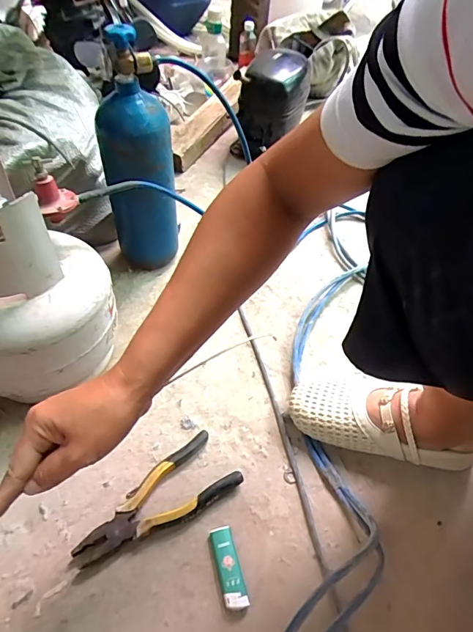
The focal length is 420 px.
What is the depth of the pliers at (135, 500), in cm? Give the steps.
Edge pixels: (71, 556), (242, 475)
Physical size across the view: about 22.3 cm
Apparent size = sqrt((242 - 71)^2 + (556 - 475)^2) = 189 px
Depth = focal length * physical size / apparent size = 420 * 22.3 / 189 = 49.6 cm
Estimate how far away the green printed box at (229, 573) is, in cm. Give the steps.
Edge pixels: (217, 528), (239, 611)
Physical size across the view: about 9.4 cm
Apparent size = sqrt((239 - 217)^2 + (611 - 528)^2) = 86 px
Depth = focal length * physical size / apparent size = 420 * 9.4 / 86 = 45.9 cm
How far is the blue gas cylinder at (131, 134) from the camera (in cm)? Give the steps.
Edge pixels: (115, 25), (156, 269)
Physical size across the view: about 38.5 cm
Apparent size = sqrt((156 - 115)^2 + (269 - 25)^2) = 247 px
Depth = focal length * physical size / apparent size = 420 * 38.5 / 247 = 65.5 cm
